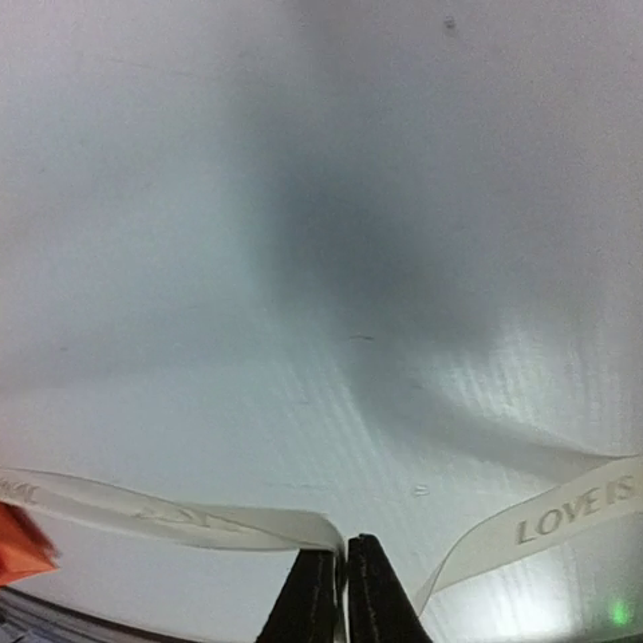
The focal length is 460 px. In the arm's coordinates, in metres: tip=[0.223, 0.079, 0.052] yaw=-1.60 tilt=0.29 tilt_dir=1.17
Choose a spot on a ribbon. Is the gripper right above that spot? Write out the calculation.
Ribbon: pixel (123, 507)
Where the gripper would land: (394, 417)
Offset right in the picture ≈ -0.135 m
Offset up in the picture ≈ -0.081 m
Picture right, in the arm's axes = (cos(yaw), sin(yaw)) = (cos(-1.60), sin(-1.60)) = (-0.029, -1.000)
Picture up, in the arm's axes = (-sin(yaw), cos(yaw)) = (1.000, -0.029)
Move = offset right * picture right + offset up * picture up = -0.135 * (-0.029, -1.000) + (-0.081) * (1.000, -0.029) = (-0.077, 0.137) m
Goal = tip + move = (0.223, 0.079) + (-0.077, 0.137) = (0.146, 0.216) m
Distance to move = sqrt((-0.077)^2 + 0.137^2) = 0.157 m
Lined up (within 0.02 m)? 0.157 >= 0.02, so no
